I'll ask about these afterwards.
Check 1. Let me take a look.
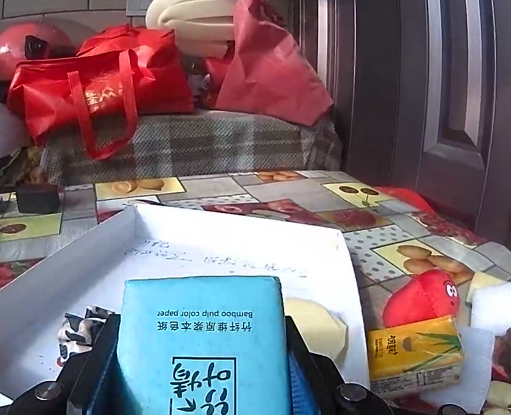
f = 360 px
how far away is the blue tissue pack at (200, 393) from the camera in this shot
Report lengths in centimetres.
Along the camera's viewing axis, the blue tissue pack at (200, 393) is 7.9 cm out.
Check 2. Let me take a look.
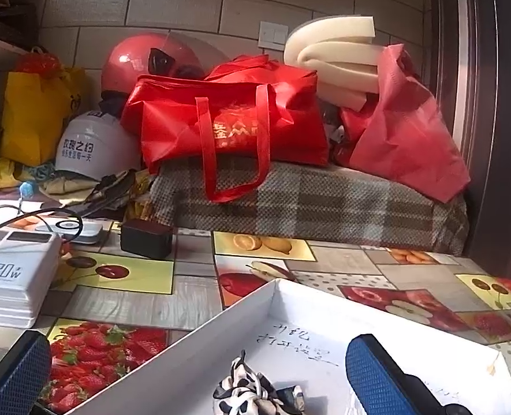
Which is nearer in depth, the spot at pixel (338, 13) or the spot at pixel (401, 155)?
Out of the spot at pixel (338, 13) and the spot at pixel (401, 155), closest to the camera is the spot at pixel (401, 155).
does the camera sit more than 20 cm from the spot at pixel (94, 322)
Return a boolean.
true
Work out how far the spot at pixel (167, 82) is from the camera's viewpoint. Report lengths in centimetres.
The camera sees the spot at pixel (167, 82) at a depth of 65.3 cm.
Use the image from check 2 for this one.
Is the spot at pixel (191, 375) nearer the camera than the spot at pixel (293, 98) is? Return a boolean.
true
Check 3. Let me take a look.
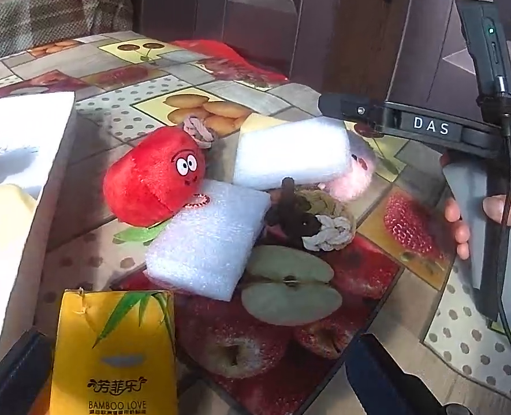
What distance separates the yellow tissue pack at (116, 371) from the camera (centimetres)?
By my estimate, the yellow tissue pack at (116, 371) is 11.9 cm from the camera.
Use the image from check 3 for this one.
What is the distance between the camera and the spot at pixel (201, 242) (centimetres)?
The camera depth at the spot at pixel (201, 242) is 19.2 cm.
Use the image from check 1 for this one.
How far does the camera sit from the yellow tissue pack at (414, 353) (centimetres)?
Measured from the camera, the yellow tissue pack at (414, 353) is 19.2 cm away.
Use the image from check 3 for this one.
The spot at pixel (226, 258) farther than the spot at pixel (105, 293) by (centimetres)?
The distance from the camera to the spot at pixel (226, 258) exceeds that to the spot at pixel (105, 293) by 4.1 cm.
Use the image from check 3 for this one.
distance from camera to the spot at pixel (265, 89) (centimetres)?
Measured from the camera, the spot at pixel (265, 89) is 45.5 cm away.
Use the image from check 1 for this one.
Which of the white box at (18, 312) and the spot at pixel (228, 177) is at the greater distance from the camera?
Between the white box at (18, 312) and the spot at pixel (228, 177), the greater distance from the camera belongs to the spot at pixel (228, 177).
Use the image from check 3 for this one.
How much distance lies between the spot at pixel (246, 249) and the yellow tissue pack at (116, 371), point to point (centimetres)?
A straight line from the spot at pixel (246, 249) to the yellow tissue pack at (116, 371) would be 10.1 cm long.
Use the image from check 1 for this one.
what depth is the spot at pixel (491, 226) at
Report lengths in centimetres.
The camera sees the spot at pixel (491, 226) at a depth of 70.3 cm.
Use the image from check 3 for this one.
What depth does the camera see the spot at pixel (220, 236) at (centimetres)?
The camera is separated from the spot at pixel (220, 236) by 19.8 cm.
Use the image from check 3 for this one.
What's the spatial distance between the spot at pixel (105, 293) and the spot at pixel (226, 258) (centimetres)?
The segment joining the spot at pixel (105, 293) and the spot at pixel (226, 258) has a length of 6.7 cm.
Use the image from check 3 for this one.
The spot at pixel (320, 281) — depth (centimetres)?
The spot at pixel (320, 281) sits 21.4 cm from the camera.
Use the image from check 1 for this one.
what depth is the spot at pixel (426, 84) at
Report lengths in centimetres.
The camera depth at the spot at pixel (426, 84) is 85.8 cm.
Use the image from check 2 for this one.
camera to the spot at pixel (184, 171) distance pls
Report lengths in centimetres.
In camera coordinates, the spot at pixel (184, 171) has a depth of 66.9 cm.
